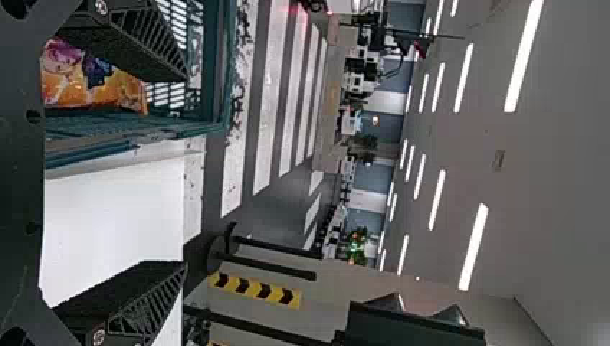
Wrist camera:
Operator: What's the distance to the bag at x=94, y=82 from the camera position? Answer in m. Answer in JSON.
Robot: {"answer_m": 0.36}
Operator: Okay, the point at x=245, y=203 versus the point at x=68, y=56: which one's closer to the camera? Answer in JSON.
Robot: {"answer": "point at x=68, y=56"}
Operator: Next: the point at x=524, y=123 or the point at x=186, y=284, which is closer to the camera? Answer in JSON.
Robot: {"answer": "point at x=186, y=284"}
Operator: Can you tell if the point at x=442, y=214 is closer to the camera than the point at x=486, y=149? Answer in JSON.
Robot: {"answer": false}
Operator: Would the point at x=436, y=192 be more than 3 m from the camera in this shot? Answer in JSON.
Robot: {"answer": true}
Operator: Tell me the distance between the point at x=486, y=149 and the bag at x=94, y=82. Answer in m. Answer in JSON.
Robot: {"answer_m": 4.63}
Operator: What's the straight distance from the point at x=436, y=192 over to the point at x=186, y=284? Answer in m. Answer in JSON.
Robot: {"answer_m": 5.29}
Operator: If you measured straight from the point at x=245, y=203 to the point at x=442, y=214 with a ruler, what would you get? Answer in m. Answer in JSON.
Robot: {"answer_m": 4.05}
